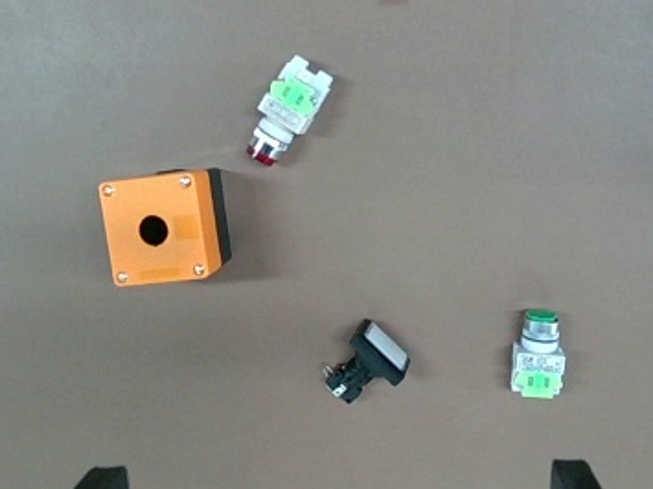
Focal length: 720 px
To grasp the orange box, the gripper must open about 8.6 centimetres.
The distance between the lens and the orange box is 51.2 centimetres.
